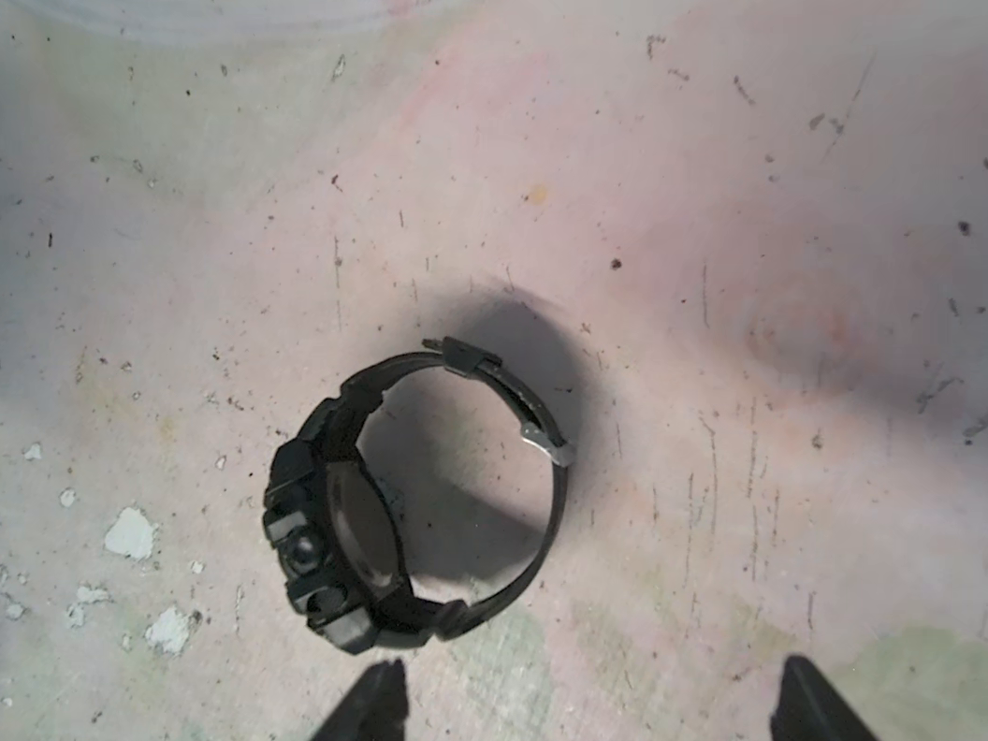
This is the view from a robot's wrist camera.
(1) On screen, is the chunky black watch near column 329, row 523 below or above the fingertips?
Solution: above
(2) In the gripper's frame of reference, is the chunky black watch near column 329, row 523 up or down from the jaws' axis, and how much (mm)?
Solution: down by 26
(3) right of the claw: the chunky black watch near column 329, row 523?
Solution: no
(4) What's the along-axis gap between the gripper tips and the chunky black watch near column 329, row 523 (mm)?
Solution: 61
